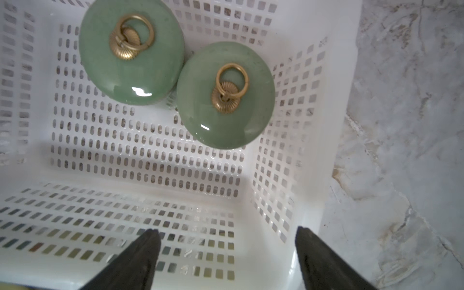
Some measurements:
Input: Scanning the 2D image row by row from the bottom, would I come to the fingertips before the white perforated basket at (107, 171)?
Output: yes
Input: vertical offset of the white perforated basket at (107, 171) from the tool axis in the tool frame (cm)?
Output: 3.9 down
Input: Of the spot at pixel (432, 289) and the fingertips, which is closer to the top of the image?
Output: the fingertips
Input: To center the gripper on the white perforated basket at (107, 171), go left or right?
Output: left
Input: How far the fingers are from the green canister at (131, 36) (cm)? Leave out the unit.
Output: 14.0
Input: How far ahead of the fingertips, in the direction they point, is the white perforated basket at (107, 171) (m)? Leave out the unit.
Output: 0.114
